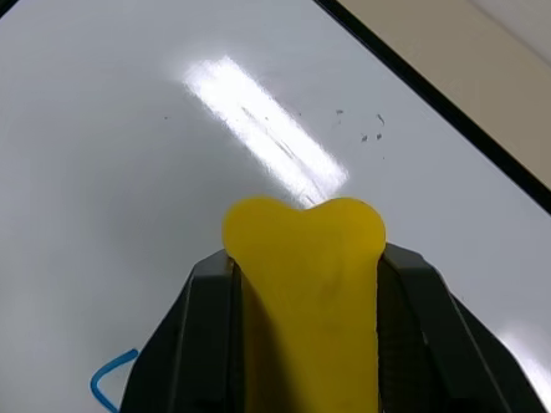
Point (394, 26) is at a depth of 6.3 inches.
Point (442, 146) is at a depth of 5.8 inches.
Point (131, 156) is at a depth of 6.3 inches.
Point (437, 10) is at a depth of 6.4 inches.
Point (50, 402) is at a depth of 5.8 inches.
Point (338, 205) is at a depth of 3.6 inches.
